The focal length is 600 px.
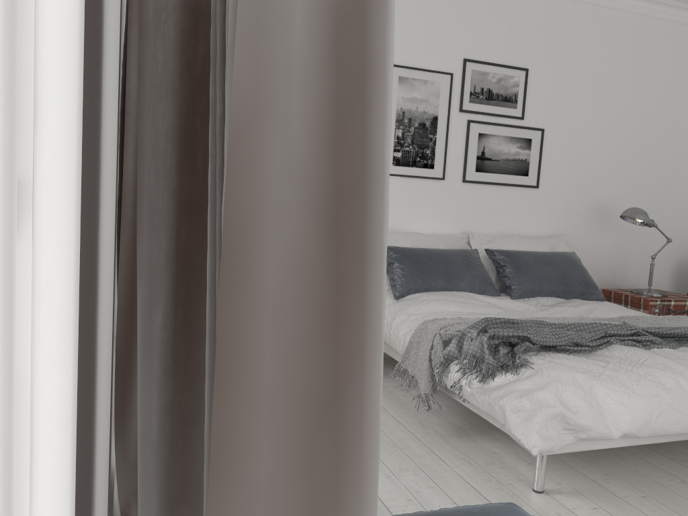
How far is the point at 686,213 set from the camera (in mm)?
5547

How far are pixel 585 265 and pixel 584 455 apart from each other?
263cm

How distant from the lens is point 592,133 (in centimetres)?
507

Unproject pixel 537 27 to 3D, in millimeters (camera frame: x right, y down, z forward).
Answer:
(1545, -1846, 4766)

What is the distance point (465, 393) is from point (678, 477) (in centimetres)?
106

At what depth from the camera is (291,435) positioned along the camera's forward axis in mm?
289

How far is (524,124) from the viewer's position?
4.83 m

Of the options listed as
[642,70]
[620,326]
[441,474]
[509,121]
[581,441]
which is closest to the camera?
[581,441]

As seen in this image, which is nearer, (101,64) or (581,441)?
(101,64)

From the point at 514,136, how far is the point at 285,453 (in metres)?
4.85

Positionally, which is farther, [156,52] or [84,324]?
[156,52]

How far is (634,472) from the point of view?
9.10 ft

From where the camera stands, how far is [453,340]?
2920 millimetres

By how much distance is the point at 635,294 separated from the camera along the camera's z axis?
4.82 meters

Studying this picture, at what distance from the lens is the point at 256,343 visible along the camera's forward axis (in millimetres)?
267

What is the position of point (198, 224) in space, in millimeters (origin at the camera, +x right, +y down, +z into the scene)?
(-164, -38, 673)

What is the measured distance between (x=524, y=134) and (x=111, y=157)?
14.1ft

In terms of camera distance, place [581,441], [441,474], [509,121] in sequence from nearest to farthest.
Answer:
1. [581,441]
2. [441,474]
3. [509,121]

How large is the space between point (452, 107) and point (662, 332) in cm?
230

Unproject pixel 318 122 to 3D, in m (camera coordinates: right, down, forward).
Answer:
(-0.01, -0.07, 0.29)

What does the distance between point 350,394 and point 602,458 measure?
303 cm

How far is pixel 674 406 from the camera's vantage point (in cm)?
251

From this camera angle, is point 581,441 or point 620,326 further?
point 620,326
